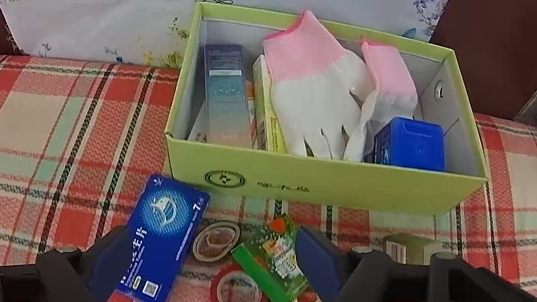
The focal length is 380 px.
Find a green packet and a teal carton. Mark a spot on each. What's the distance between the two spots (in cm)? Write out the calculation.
Green packet: at (270, 266), depth: about 28.1 cm
Teal carton: at (227, 95), depth: about 36.0 cm
Offset in the image plane: about 14.3 cm
Depth offset = 36.0 - 28.1 = 7.9 cm
Distance = sqrt(offset in the image plane^2 + depth offset^2) = sqrt(14.3^2 + 7.9^2) = 16.3 cm
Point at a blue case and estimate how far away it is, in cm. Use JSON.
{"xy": [409, 145], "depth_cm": 29.7}
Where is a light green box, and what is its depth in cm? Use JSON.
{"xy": [321, 187], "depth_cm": 31.2}
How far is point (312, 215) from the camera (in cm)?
34.2
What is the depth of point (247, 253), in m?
0.28
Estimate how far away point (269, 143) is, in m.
0.34
